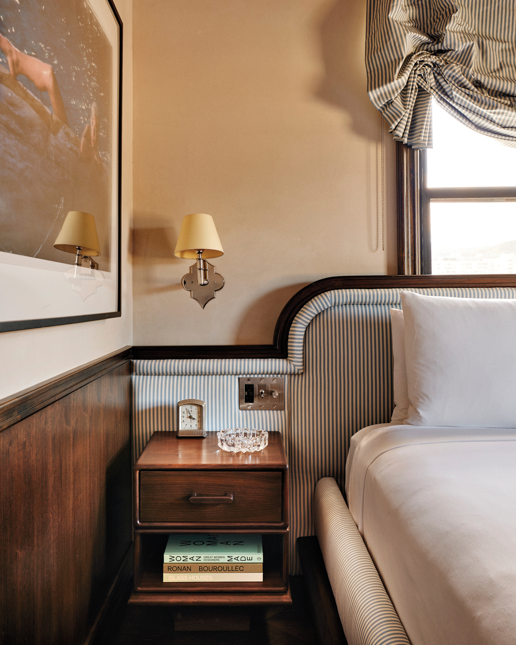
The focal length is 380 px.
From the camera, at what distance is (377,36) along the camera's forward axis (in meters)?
1.67

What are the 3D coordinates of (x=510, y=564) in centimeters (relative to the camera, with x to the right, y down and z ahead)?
(45, 44, 69)

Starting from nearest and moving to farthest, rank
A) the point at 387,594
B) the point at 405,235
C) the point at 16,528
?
the point at 16,528 → the point at 387,594 → the point at 405,235

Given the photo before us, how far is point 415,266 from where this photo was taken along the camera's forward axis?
70.6 inches

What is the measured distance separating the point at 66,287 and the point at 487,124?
6.21 feet

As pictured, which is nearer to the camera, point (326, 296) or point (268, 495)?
point (268, 495)

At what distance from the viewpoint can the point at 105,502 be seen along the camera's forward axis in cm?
135

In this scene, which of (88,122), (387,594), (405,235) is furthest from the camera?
(405,235)

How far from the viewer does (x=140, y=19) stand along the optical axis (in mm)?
1764

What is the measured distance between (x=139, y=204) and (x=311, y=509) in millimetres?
1567

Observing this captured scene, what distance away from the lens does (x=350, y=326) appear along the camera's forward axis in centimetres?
170

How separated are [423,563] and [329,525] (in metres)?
0.61

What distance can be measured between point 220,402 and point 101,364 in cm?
59

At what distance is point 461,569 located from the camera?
0.72 m

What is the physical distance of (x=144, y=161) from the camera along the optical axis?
177 cm

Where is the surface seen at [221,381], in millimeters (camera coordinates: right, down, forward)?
(-161, 259, 1700)

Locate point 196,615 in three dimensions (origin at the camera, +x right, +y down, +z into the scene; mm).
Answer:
(-222, 1056, 1386)

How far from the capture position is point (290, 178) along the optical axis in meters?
1.78

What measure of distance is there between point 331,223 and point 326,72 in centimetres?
70

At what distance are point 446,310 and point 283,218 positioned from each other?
2.65 feet

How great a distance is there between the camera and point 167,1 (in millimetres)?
1760

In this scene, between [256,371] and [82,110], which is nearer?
[82,110]
